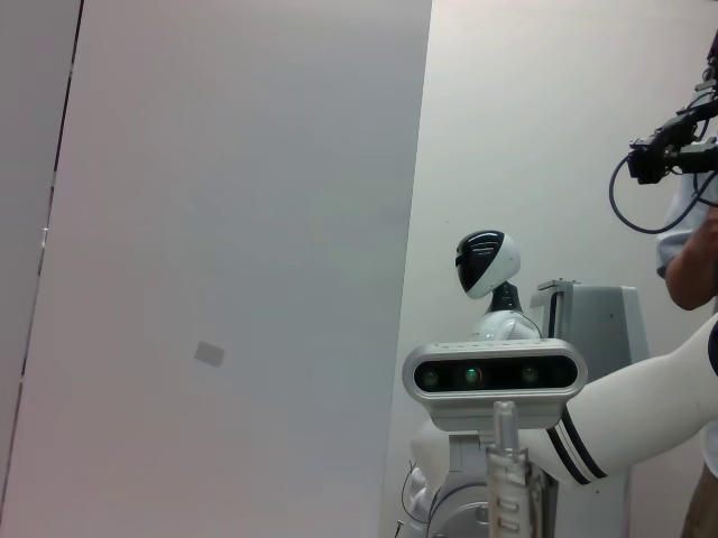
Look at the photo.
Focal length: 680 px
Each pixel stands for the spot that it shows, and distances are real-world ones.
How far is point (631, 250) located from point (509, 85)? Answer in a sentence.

My estimate is 911 millimeters.

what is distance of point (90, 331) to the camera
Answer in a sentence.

It's roughly 759 millimeters from the lens.

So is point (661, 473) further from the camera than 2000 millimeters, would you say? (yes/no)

Yes.

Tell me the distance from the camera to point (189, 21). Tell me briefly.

About 802 millimeters.

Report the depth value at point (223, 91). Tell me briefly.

Estimated at 790 millimeters.

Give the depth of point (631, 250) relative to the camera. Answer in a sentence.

I'd say 3002 millimeters.

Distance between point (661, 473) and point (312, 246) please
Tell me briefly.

Straight line: 2277 millimeters.

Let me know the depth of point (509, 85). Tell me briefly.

Around 3119 millimeters.

